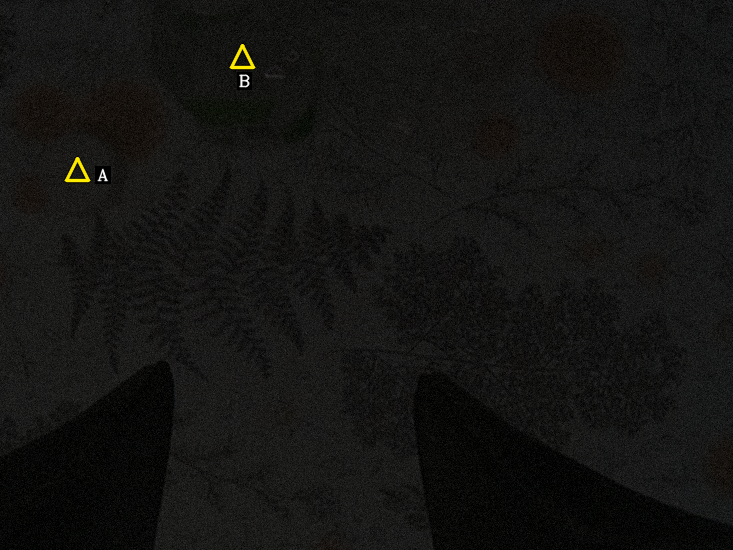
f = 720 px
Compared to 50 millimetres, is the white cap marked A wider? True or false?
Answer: False.
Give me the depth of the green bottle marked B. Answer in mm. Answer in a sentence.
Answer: The green bottle marked B sits about 223 millimetres away.
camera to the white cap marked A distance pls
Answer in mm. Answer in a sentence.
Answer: I'd say 336 millimetres.
